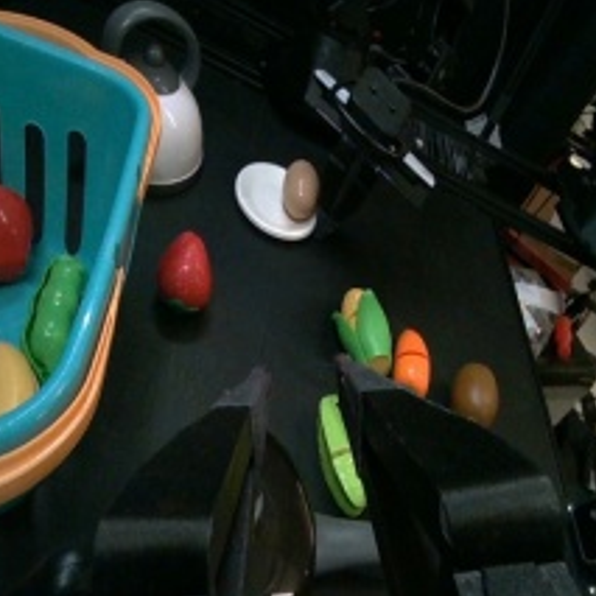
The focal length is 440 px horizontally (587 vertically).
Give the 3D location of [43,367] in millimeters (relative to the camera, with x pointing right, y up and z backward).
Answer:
(-179, -37, -304)

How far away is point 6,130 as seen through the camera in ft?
1.100

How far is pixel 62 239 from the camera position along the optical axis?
1.217ft

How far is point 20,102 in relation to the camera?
0.327 meters

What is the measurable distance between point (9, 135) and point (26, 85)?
0.036 m

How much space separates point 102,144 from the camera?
334 mm

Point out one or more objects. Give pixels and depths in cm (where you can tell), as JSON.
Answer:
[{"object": "red strawberry", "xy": [188, 272], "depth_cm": 38.8}, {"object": "plate", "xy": [264, 197]}]

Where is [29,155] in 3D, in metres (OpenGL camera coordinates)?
(-0.212, 0.084, -0.344)

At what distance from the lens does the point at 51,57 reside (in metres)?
0.313

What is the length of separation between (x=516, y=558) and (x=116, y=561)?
52mm

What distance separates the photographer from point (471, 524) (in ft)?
0.176

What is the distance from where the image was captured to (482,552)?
5.4 centimetres

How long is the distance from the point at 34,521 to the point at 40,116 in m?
0.221

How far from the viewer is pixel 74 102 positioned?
0.326m
